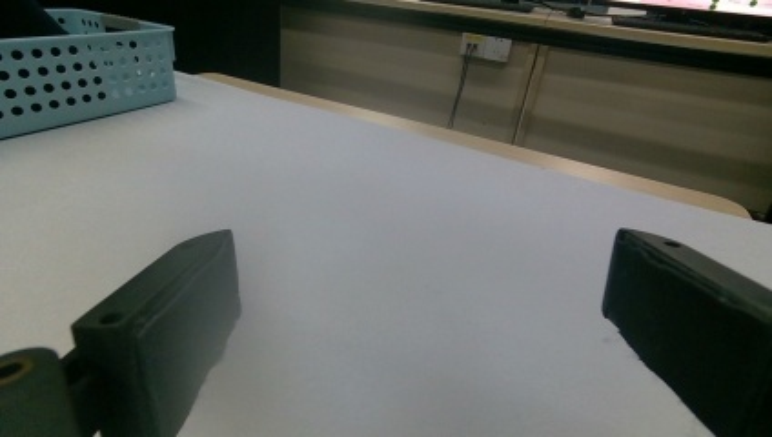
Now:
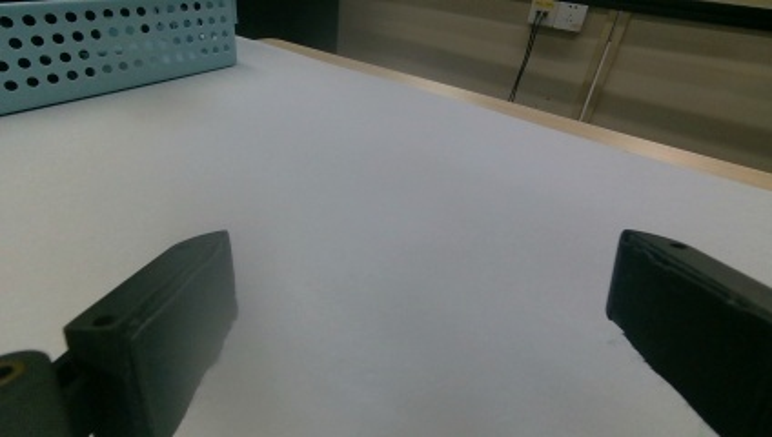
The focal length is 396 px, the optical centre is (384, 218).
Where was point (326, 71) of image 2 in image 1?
[268, 104]
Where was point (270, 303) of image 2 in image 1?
hidden
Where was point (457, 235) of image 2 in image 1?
[397, 251]
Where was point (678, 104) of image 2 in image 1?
[596, 125]
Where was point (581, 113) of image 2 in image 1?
[515, 137]
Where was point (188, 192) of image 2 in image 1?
[130, 226]
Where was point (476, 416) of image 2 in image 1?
[418, 410]
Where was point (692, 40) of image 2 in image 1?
[602, 69]
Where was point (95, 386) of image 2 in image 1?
on the gripper
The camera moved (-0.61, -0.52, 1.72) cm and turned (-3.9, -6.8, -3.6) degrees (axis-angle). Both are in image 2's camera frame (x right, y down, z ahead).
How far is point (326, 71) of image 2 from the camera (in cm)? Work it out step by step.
Match in image 1: (268, 104)
Lens distortion: small
Corrected for the turn = (268, 104) rotated by (3.9, 6.8, 3.6) degrees = (324, 72)
Shift in x = 324 - 326 = -2 px, too small to triangulate
Depth by eye ≈ 48.8 cm
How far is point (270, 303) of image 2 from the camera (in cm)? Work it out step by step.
Match in image 1: hidden, so can't triangulate
Depth by eye ≈ 19.0 cm
